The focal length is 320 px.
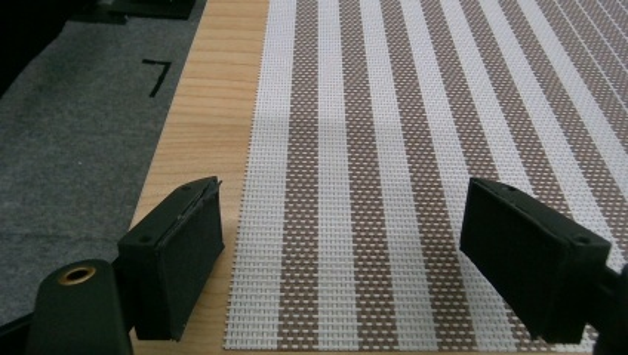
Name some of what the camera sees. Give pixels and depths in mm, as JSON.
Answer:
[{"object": "mat", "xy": [413, 170], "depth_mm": 122}]

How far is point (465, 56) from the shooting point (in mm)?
157

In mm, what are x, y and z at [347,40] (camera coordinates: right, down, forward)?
(17, -69, 161)

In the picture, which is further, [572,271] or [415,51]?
[415,51]

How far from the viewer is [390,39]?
0.16m

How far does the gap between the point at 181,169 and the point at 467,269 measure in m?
0.11

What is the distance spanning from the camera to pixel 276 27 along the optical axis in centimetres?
16.5

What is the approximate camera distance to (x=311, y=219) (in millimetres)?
111

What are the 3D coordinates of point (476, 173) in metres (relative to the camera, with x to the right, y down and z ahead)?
(0.062, -0.002, 0.122)

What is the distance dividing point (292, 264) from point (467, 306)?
0.06 metres

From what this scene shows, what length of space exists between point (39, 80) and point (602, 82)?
1383mm

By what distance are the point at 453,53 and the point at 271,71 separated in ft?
0.29

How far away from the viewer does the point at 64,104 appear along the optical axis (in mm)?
984

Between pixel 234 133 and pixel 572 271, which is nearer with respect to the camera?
pixel 572 271

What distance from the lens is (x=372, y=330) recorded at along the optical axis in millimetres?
94

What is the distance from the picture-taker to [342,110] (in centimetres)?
13.7

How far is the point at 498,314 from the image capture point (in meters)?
0.10

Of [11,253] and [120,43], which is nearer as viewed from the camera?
[11,253]
